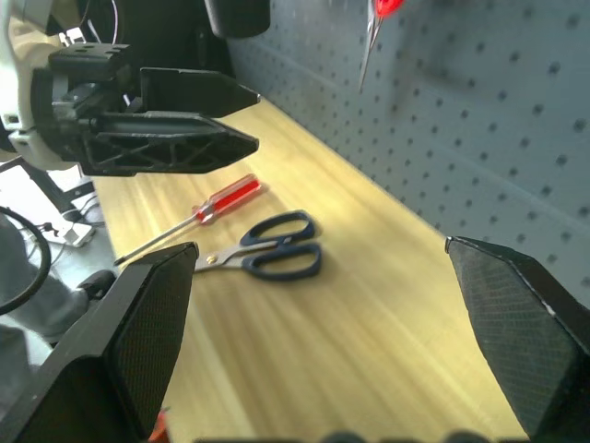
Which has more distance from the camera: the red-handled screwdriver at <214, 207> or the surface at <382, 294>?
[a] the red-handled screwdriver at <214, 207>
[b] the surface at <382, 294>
a

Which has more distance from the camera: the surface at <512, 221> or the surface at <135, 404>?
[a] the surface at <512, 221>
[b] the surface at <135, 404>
a

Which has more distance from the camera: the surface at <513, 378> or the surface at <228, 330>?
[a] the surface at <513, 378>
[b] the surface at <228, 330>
b

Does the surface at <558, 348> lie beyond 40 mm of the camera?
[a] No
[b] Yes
b

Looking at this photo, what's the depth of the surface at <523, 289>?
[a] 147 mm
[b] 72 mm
b

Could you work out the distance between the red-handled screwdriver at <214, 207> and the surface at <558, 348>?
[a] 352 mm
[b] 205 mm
a

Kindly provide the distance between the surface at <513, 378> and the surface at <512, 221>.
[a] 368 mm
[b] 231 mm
b

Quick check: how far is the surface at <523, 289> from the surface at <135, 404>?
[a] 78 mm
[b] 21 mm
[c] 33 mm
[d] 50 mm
a

